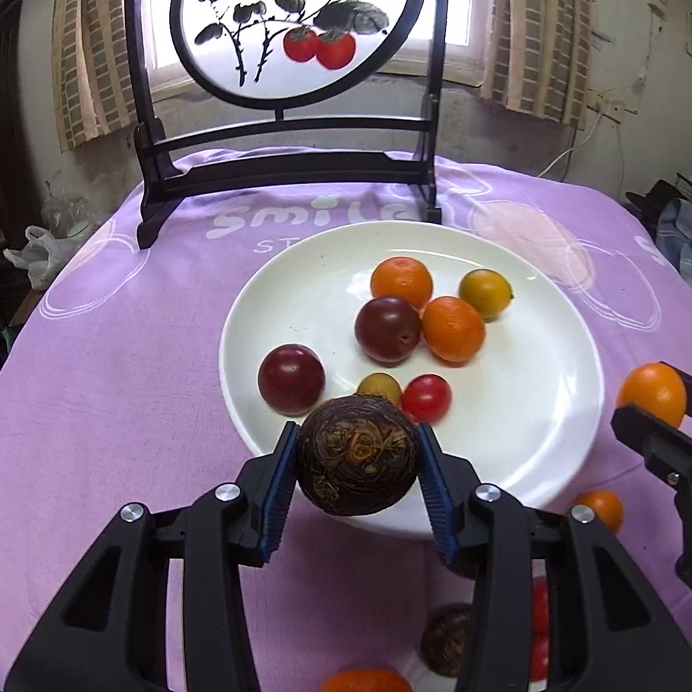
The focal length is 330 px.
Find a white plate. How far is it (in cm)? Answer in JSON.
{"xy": [537, 426], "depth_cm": 18.2}
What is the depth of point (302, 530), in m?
0.15
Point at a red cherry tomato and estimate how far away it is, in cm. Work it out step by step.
Pixel: (426, 397)
Opposite edges: (405, 388), (449, 409)
Span in the image = √((449 − 405)² + (409 − 388)²) = 49 px
Physical span ≈ 2.7 cm
Depth = focal length × physical span ÷ span in the image = 330 × 2.7 ÷ 49 = 18.2 cm
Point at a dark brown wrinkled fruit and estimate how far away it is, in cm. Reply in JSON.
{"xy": [359, 461], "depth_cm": 9.9}
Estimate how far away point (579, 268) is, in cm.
29.4
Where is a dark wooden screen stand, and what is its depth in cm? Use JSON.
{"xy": [287, 160], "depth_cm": 33.8}
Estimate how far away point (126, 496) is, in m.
0.15
